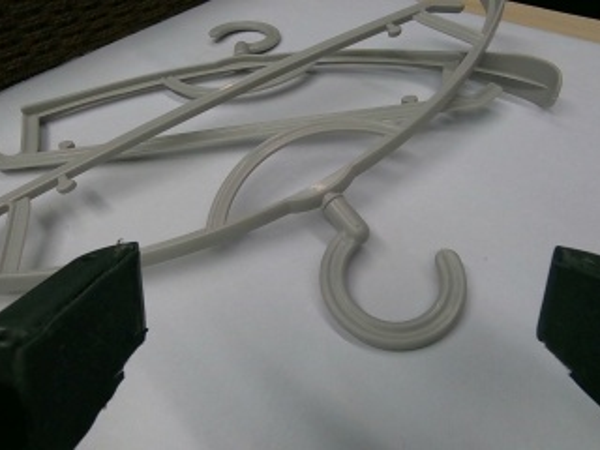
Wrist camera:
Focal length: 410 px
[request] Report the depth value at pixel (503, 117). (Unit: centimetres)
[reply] roughly 26.9cm
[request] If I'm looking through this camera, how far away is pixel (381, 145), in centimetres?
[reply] roughly 23.1cm
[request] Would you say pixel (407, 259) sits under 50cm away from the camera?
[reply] yes
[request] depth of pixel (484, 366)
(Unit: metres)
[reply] roughly 0.164m
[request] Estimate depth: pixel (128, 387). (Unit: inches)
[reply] roughly 6.7in
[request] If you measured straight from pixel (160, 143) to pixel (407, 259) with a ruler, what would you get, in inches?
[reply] roughly 6.8in
